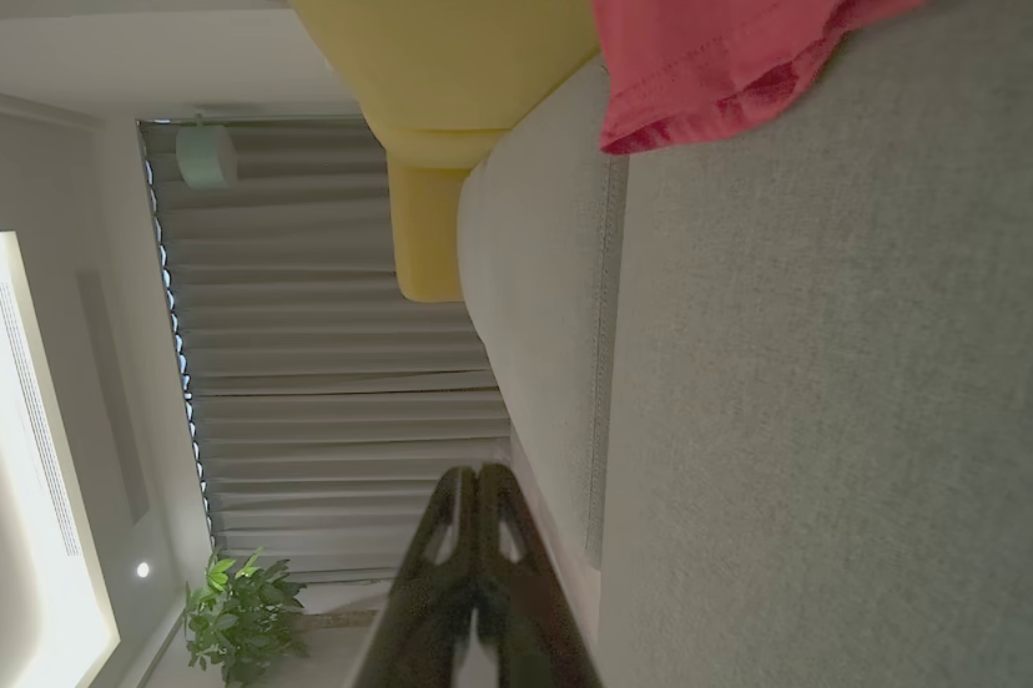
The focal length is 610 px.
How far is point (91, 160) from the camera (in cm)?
327.4
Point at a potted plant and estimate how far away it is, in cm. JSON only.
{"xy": [240, 615], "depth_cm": 337.7}
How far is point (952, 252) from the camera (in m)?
0.128
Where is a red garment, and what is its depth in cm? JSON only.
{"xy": [727, 14], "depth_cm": 17.1}
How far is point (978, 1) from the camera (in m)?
0.118
